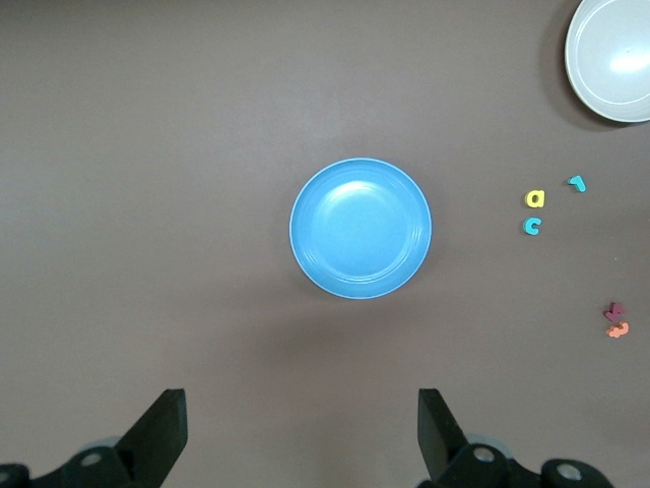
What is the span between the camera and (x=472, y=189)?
0.568 m

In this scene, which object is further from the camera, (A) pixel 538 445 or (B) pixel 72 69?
(A) pixel 538 445

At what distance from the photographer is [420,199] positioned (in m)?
0.545

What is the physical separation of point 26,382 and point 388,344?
555 mm

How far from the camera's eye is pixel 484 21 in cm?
53.4

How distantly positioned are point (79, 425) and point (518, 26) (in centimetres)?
87.3

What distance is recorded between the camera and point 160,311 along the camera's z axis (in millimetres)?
584

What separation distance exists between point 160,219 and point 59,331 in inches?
9.23

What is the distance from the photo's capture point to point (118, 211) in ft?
1.843

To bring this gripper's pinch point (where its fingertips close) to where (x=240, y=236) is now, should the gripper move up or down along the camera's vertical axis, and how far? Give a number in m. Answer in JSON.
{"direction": "up", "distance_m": 0.080}

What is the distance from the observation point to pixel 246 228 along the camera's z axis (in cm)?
56.9

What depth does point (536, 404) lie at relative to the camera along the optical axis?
2.022ft

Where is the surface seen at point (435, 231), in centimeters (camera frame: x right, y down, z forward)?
(15.6, -2.5, 57.5)

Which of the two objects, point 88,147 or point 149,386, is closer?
point 88,147

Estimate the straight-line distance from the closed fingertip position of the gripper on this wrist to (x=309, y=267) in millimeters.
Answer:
399

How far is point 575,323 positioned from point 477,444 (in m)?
0.598

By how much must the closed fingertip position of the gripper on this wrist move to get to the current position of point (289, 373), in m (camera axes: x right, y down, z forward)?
(-0.048, 0.129, 0.437)

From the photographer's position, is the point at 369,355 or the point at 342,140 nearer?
the point at 342,140

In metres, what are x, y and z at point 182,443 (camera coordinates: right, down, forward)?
(-0.055, 0.074, 0.147)

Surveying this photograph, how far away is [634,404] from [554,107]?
48.1 centimetres

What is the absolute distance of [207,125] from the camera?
1.795ft

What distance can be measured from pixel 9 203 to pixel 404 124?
57.3 centimetres

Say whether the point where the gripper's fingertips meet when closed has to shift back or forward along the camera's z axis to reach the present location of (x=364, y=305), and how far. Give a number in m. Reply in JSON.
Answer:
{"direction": "forward", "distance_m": 0.424}

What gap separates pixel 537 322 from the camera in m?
0.598

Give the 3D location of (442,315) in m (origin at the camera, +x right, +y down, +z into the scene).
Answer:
(0.172, 0.101, 0.593)
